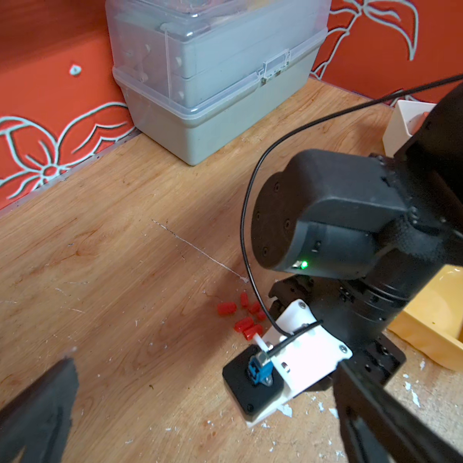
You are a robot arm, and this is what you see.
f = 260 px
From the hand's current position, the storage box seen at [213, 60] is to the right.
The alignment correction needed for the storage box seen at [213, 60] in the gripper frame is 2 centimeters right and 12 centimeters up.
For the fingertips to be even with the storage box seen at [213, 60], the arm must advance 37 centimeters.
